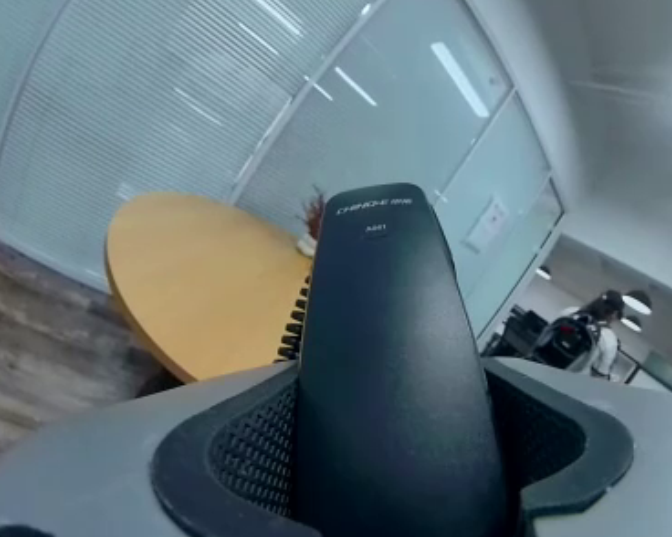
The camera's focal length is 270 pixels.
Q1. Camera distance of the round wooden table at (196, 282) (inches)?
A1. 22.1in.

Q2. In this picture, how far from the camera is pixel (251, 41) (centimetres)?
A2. 88.0cm.

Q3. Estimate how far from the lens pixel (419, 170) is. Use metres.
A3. 1.486m.

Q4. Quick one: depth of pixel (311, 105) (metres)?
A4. 1.105m.

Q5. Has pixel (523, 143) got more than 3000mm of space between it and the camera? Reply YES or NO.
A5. NO.

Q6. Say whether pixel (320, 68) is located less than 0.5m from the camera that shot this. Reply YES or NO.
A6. NO.

